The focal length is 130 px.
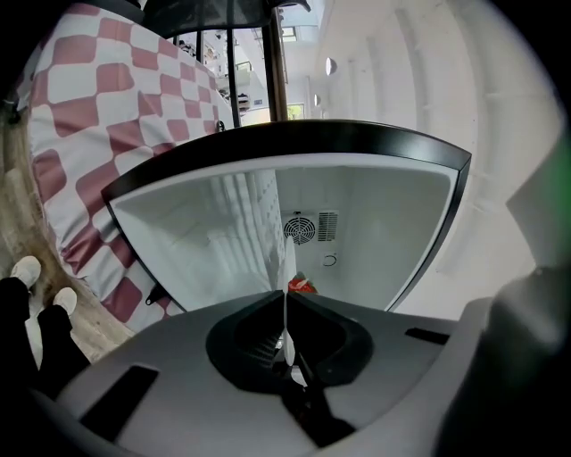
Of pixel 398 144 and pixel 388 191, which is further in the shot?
pixel 388 191

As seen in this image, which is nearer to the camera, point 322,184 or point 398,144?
point 398,144

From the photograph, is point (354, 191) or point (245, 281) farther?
point (245, 281)

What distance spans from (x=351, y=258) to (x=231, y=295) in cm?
39.7

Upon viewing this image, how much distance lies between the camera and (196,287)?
0.297 metres

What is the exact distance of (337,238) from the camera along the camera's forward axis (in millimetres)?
365

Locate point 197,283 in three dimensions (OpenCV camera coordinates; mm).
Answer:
(-229, 147, 302)

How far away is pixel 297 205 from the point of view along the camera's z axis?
32.4cm

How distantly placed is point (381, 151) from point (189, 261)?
0.394 metres

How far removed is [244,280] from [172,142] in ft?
1.642

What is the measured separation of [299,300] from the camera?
0.282ft

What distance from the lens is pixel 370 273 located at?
24.0 centimetres

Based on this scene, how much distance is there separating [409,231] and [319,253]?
27.5 centimetres

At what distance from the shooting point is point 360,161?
80 millimetres

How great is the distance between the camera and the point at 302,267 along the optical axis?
0.434 m

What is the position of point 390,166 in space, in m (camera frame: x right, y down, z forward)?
(0.077, -0.045, 0.079)

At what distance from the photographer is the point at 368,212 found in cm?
24.1

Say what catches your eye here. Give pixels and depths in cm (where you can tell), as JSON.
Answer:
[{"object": "strawberry", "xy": [302, 286]}, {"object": "plate", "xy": [286, 267]}, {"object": "fan grille", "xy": [302, 231], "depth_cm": 34.6}]
